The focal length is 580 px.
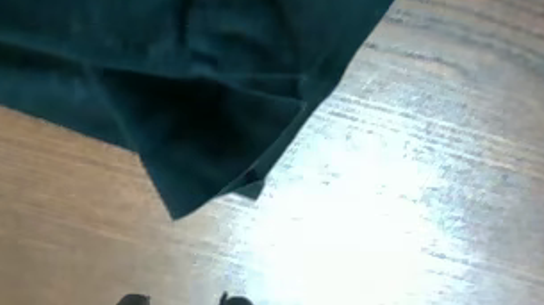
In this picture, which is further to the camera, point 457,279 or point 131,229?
point 457,279

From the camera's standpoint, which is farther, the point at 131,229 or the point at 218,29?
the point at 131,229

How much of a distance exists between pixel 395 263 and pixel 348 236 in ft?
0.080

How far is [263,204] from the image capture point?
227 mm

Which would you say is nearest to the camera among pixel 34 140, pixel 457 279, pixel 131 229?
pixel 34 140

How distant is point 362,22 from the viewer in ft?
0.622

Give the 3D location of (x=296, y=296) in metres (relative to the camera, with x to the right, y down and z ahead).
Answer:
(0.009, 0.061, 0.255)

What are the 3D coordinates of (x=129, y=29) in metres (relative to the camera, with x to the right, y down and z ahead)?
(-0.046, -0.040, 0.181)

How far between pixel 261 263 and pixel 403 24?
0.111 metres

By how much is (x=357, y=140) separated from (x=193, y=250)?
0.080 meters

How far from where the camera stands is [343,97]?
20.5cm

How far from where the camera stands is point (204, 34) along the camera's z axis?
184 millimetres

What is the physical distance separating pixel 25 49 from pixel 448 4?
0.138m

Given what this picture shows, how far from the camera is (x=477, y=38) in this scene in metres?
0.197

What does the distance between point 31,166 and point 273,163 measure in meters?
0.092

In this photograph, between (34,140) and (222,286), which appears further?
(222,286)

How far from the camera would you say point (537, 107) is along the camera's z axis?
0.213 m

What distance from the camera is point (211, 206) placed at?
0.742ft

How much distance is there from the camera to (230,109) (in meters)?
0.201

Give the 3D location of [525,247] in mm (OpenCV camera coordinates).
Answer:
(98, 36, 247)

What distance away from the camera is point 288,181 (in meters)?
0.222

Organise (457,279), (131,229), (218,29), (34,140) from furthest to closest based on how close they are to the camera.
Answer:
(457,279) → (131,229) → (34,140) → (218,29)

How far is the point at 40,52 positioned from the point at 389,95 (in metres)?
0.120
